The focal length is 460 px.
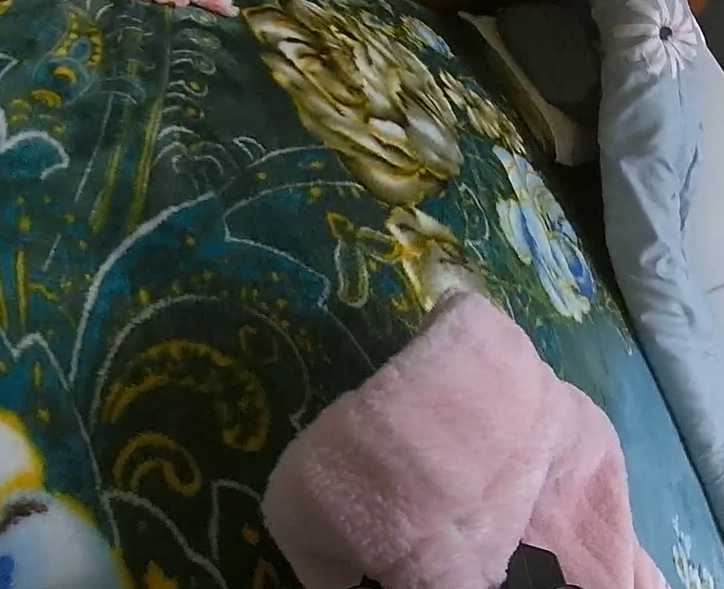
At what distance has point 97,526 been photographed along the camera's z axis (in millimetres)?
95

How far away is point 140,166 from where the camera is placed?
155 mm

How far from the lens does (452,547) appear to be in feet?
0.249

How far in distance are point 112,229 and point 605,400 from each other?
1.329ft

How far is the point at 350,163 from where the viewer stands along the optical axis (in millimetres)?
257

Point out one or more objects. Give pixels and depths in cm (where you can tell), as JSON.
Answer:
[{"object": "dark green flowered blanket", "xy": [148, 224], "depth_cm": 14.9}, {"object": "pink fleece garment", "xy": [444, 453]}, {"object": "pale blue flowered quilt", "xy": [666, 202], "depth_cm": 47.2}]

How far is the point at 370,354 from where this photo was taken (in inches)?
8.01

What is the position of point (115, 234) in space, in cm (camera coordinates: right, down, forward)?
(-8.4, -2.4, 13.8)

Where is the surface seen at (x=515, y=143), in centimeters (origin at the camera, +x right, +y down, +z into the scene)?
(16.8, -18.2, 48.9)

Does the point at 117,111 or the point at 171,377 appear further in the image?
the point at 117,111

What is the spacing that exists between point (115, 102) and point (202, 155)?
0.047 m

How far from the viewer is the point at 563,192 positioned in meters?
0.548

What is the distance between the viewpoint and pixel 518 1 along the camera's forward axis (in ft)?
1.681

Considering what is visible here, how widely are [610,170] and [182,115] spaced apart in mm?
482

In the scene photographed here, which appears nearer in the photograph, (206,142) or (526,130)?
(206,142)

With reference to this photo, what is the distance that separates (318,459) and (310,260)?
123 mm

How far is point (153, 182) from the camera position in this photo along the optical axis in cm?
15.7

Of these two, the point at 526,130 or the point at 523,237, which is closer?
the point at 523,237
